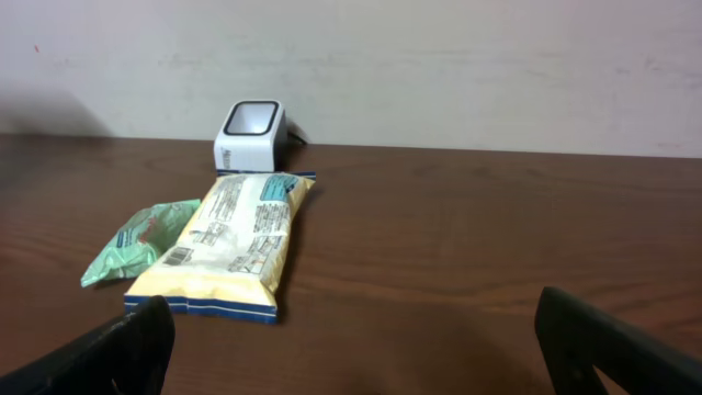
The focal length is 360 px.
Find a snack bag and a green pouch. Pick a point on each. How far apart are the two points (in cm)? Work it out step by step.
Snack bag: pixel (215, 274), depth ≈ 29.6 cm
Green pouch: pixel (149, 232), depth ≈ 35.0 cm
Difference across the image ≈ 9.1 cm
Depth difference = 35.0 - 29.6 = 5.4 cm
Distance = √(difference across the image² + depth difference²) = √(9.1² + 5.4²) = 10.6 cm
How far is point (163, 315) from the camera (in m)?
0.088
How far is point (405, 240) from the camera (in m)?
0.384
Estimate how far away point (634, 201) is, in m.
0.432
